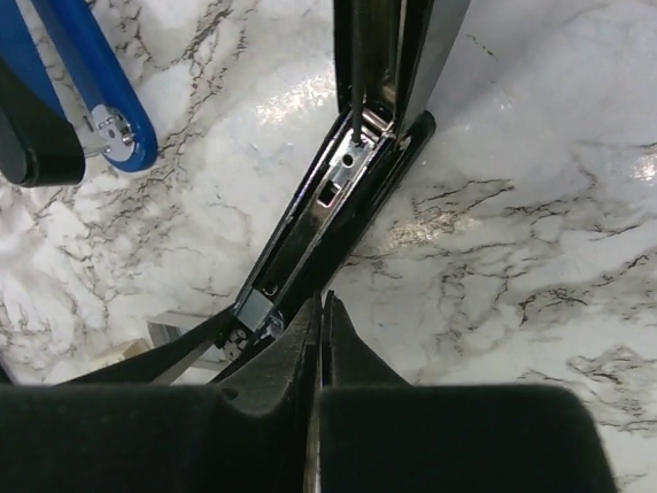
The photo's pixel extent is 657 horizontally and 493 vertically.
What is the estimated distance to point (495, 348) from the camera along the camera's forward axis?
193 millimetres

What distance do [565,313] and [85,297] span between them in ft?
0.998

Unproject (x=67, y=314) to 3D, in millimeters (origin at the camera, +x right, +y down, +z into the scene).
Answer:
(-199, 52, 346)

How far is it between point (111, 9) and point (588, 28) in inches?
7.71

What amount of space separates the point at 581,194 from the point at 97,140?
0.219 meters

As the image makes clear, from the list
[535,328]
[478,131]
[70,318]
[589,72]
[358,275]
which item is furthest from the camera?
[70,318]

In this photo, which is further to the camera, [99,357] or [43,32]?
[99,357]

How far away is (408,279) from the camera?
0.650 feet

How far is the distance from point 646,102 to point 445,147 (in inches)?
2.50

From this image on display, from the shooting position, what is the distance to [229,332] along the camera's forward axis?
0.212m

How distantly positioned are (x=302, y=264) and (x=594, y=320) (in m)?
0.115

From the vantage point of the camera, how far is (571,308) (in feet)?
0.561

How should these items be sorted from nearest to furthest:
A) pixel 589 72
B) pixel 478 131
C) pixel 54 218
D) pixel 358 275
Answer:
pixel 589 72, pixel 478 131, pixel 358 275, pixel 54 218

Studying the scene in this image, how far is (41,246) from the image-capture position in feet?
1.047

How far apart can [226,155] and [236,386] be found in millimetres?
152

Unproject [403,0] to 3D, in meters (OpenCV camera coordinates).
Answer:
(0.018, -0.060, 0.110)

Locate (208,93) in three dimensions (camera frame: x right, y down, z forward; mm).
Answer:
(-53, -68, 203)

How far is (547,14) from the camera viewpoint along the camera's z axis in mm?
135

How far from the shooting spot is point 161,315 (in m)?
0.289

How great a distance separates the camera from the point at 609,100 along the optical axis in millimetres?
137

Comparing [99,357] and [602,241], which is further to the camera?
[99,357]

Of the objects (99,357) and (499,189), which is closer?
(499,189)

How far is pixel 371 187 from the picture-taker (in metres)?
0.163
